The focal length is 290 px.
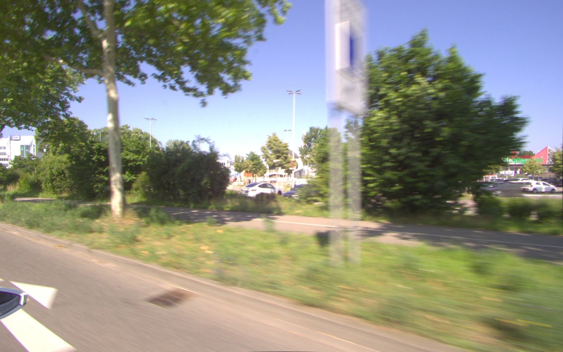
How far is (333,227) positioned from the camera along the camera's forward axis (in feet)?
30.2

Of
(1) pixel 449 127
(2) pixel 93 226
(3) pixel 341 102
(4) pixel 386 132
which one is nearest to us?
(3) pixel 341 102

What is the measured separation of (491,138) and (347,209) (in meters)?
5.55

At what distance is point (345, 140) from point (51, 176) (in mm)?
30885

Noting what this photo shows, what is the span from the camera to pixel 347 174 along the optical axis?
1195 centimetres

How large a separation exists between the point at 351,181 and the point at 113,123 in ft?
30.8

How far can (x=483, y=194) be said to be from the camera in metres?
12.4

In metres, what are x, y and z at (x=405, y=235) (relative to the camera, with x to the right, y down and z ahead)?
(3.31, 1.40, 7.75)

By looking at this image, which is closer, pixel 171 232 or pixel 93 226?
pixel 171 232

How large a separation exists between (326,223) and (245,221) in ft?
9.76

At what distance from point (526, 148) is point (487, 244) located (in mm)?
4232

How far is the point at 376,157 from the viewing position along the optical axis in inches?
413

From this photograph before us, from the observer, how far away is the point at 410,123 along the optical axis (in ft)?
34.1

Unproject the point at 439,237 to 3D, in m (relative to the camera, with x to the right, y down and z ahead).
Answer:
(4.10, 1.39, 7.48)

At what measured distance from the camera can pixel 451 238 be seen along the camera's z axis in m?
7.19

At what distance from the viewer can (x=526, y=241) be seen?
22.7 ft

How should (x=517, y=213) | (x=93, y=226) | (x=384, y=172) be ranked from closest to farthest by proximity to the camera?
(x=93, y=226), (x=384, y=172), (x=517, y=213)

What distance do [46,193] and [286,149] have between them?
26.4 m

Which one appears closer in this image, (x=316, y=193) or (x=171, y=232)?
(x=171, y=232)

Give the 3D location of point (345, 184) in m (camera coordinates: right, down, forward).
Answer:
(2.74, 0.13, 12.31)

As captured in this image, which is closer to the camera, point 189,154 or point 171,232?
point 171,232

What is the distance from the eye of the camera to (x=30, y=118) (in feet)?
65.6

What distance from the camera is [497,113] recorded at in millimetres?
9534
